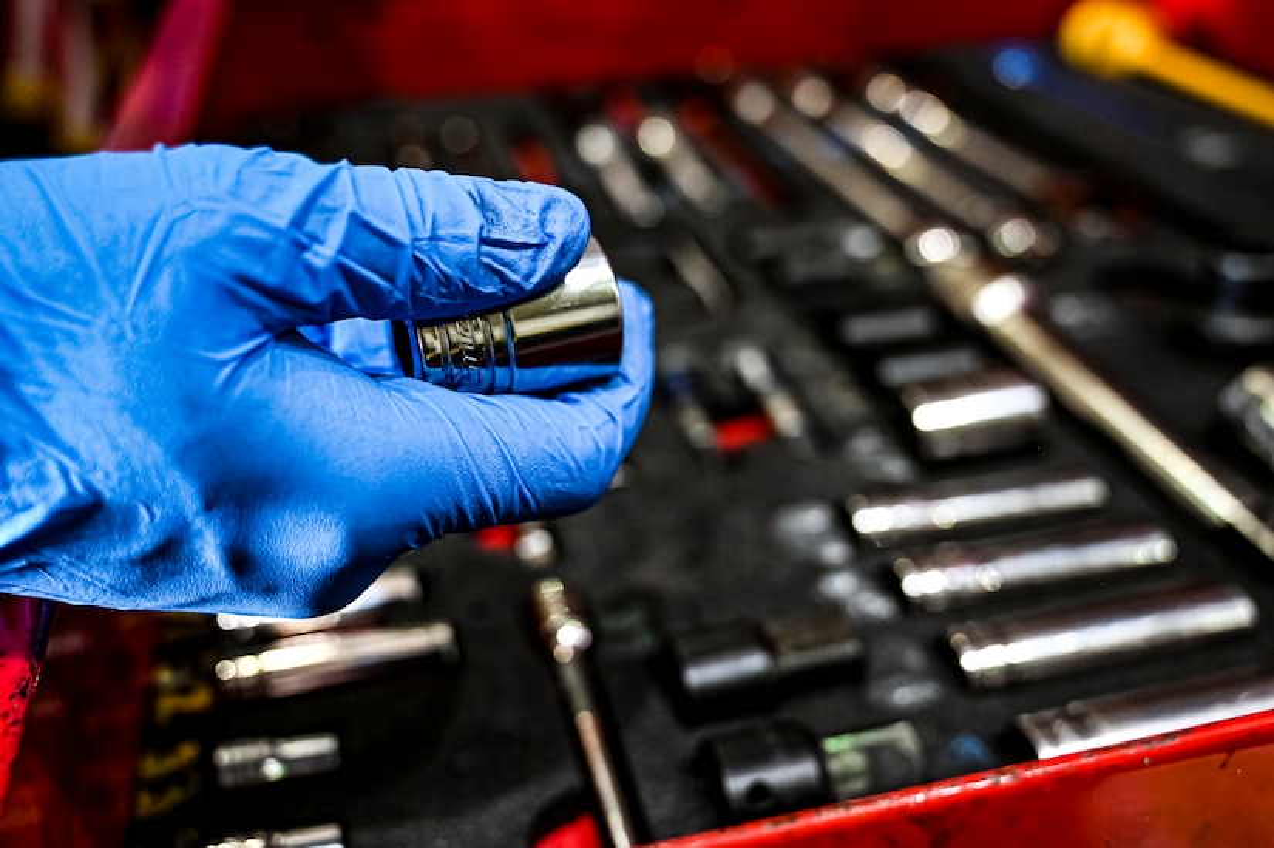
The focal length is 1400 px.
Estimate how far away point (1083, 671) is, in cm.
31.8
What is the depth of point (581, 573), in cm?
34.5
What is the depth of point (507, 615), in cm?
33.2
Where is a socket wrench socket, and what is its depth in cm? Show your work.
Pixel: (525, 339)
Edge pixels: (403, 369), (623, 312)
Apparent size = √((623 - 403)² + (369 - 312)²) = 227 px
True size ≈ 4.1 cm
Distance = focal length × true size / apparent size = 1400 × 4.1 / 227 = 25.3 cm
